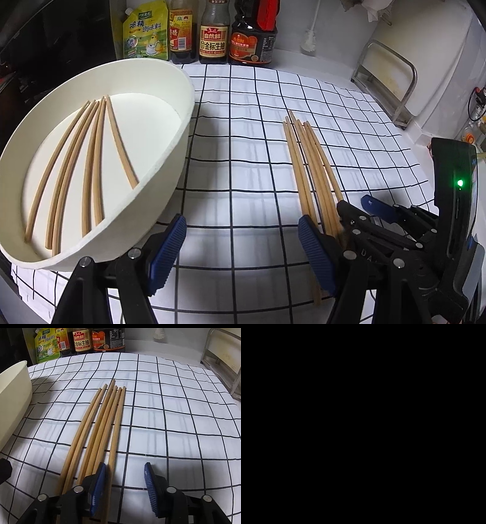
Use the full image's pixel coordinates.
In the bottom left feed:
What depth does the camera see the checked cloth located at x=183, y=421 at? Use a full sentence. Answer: From the viewpoint of this photo, the checked cloth located at x=183, y=421 is 16.1 centimetres away.
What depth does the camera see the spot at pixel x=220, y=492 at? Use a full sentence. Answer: From the viewpoint of this photo, the spot at pixel x=220, y=492 is 9.1 centimetres away.
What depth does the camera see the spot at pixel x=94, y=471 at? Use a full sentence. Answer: From the viewpoint of this photo, the spot at pixel x=94, y=471 is 11.7 centimetres away.
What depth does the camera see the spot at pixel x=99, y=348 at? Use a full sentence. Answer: From the viewpoint of this photo, the spot at pixel x=99, y=348 is 30.5 centimetres away.
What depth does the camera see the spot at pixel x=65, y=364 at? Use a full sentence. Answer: From the viewpoint of this photo, the spot at pixel x=65, y=364 is 28.9 centimetres away.
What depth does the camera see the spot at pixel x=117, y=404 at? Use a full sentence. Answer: From the viewpoint of this photo, the spot at pixel x=117, y=404 is 18.3 centimetres away.
